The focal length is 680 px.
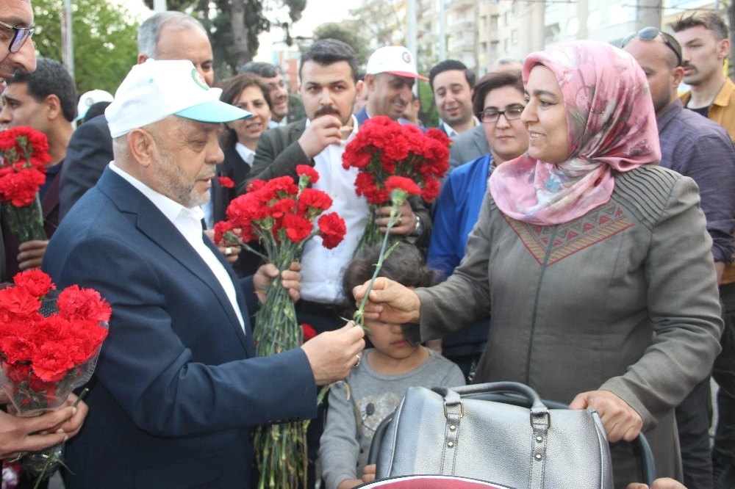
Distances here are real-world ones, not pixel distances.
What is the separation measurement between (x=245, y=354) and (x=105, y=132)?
4.74ft

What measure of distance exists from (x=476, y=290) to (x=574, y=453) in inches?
42.0

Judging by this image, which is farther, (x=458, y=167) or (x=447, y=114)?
(x=447, y=114)

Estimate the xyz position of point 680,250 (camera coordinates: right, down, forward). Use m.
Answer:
(1.01, 0.02, 2.18)

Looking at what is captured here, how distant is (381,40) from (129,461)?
31.2m

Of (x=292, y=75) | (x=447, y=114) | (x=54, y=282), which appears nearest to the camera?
(x=54, y=282)

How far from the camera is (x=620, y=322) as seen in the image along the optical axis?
2299mm

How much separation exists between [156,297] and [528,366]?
1274 millimetres

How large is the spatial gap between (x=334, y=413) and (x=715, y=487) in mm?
2661

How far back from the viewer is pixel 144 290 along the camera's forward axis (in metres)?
2.00

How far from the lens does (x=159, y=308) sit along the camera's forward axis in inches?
80.6

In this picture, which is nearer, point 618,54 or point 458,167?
point 618,54

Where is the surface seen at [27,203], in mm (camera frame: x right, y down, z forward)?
(-1702, -204, 3396)

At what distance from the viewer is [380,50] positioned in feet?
15.4

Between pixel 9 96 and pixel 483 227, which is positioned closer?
pixel 483 227

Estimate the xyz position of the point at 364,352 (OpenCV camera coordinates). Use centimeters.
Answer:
(-1, 48, 304)

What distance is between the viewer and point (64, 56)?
19.0 m

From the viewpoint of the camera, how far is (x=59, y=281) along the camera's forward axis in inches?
80.4

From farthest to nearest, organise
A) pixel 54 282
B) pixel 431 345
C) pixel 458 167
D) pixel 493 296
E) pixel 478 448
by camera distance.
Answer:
pixel 458 167 > pixel 431 345 > pixel 493 296 > pixel 54 282 > pixel 478 448

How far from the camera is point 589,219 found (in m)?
2.33

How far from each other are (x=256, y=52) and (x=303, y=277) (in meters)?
26.9

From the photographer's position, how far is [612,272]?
7.34ft

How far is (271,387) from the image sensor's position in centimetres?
212
